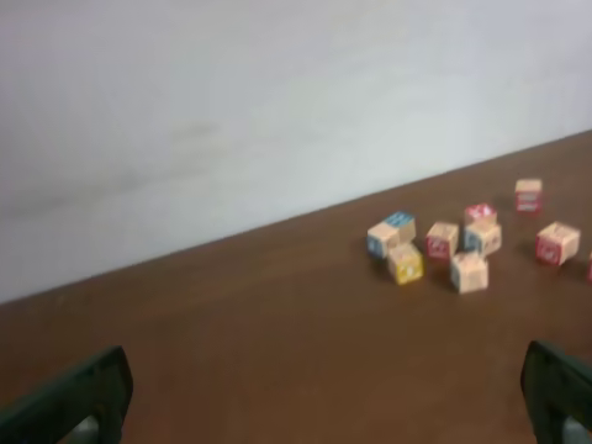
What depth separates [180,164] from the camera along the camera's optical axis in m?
0.59

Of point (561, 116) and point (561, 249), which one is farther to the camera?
point (561, 116)

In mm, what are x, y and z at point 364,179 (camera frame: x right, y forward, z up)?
(112, 644, 69)

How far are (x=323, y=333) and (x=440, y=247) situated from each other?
17.4cm

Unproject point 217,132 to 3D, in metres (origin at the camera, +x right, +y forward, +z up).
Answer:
(-0.108, 0.572, 0.125)

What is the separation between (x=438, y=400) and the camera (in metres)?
0.32

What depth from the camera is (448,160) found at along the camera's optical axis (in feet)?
2.14

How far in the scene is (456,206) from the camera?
56.1 centimetres

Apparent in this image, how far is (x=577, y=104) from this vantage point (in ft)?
2.09

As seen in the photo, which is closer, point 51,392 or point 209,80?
point 51,392

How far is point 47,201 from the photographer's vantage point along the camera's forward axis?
583 millimetres

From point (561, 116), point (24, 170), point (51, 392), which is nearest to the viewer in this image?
point (51, 392)

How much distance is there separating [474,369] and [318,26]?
1.466ft

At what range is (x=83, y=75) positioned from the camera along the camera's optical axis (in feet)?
1.69

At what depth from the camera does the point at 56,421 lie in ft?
0.24

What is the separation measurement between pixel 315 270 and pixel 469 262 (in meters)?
0.19

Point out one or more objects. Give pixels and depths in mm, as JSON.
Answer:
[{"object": "cubes", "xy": [469, 271], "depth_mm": 403}]

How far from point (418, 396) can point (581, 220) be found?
0.32m
